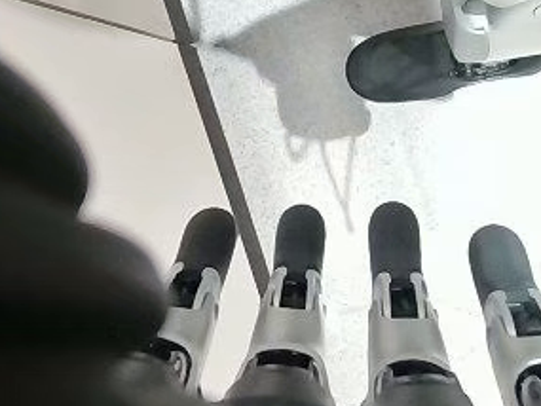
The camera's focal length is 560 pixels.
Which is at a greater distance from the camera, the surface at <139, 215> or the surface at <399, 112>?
surface at <399, 112>
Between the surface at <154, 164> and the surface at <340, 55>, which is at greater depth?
surface at <340, 55>
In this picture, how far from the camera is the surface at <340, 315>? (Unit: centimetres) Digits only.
53.2
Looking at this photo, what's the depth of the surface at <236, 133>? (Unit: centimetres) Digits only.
53.5
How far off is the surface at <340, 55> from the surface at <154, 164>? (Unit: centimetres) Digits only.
21.2
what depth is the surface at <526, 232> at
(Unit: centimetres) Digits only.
47.6
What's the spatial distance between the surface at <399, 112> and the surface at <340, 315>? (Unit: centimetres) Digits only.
19.7
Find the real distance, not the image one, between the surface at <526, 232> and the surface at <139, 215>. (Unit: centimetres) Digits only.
32.7
